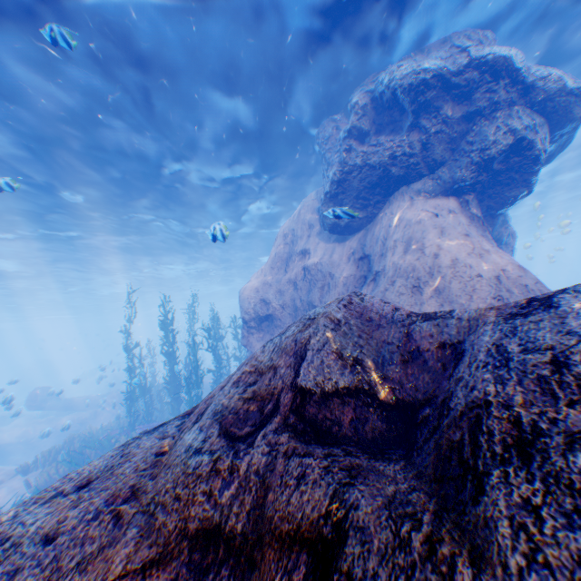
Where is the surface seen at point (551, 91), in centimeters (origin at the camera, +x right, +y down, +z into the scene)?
(612, -467, 681)

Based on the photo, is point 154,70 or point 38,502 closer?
point 38,502

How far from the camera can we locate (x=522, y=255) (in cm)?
5203

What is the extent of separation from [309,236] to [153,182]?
778 centimetres

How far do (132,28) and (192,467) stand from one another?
929cm

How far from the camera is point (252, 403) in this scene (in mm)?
2559

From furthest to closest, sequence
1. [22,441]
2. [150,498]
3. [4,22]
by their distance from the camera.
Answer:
[22,441]
[4,22]
[150,498]

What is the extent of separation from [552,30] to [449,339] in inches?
474

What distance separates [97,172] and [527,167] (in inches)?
586

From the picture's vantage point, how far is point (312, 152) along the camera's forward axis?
42.5 ft

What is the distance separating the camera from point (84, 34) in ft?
22.2

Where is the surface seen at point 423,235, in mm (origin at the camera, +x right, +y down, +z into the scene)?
(3319, -1371, 7250)

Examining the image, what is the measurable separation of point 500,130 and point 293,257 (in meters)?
7.42

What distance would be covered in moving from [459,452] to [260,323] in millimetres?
10400

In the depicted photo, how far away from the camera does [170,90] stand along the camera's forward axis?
864 centimetres

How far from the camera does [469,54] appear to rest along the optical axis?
6848mm

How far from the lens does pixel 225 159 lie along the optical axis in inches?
492

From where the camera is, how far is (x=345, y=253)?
9.80 meters

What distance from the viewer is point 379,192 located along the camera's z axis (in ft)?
29.5

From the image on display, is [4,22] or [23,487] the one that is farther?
[23,487]

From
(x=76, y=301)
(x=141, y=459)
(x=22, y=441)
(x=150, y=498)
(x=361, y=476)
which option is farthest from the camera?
(x=76, y=301)

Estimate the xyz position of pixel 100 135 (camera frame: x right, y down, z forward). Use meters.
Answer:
(-6.55, -5.33, 10.01)

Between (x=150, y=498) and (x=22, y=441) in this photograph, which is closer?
(x=150, y=498)
